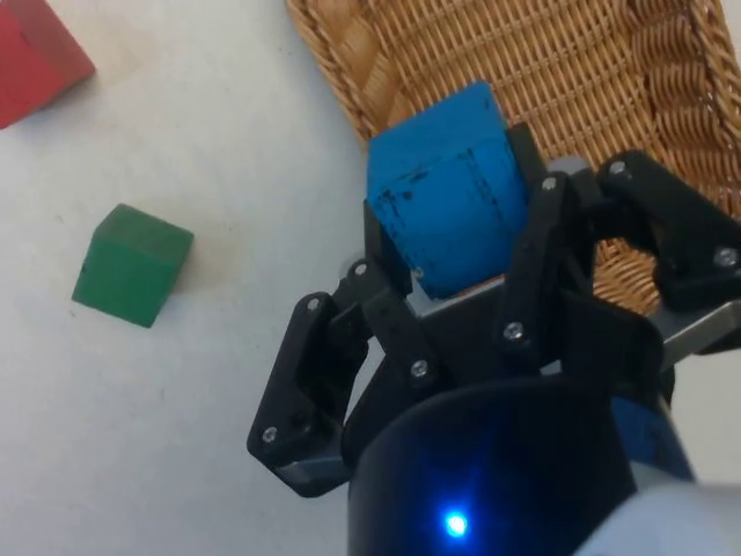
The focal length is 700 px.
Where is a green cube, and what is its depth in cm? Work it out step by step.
Location: (137, 251)
Edges: (111, 314), (151, 217)
Span in the image = √((151 − 111)² + (314 − 217)²) = 105 px
True span ≈ 6.6 cm
Depth = focal length × true span ÷ span in the image = 700 × 6.6 ÷ 105 = 44.0 cm
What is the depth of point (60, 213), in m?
0.452
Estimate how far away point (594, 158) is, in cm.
42.5
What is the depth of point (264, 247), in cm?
46.5
